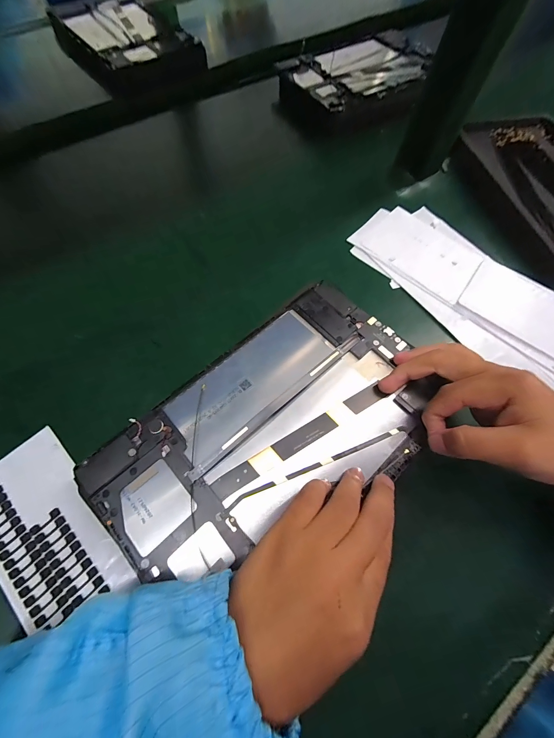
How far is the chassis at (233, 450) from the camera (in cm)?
20.8
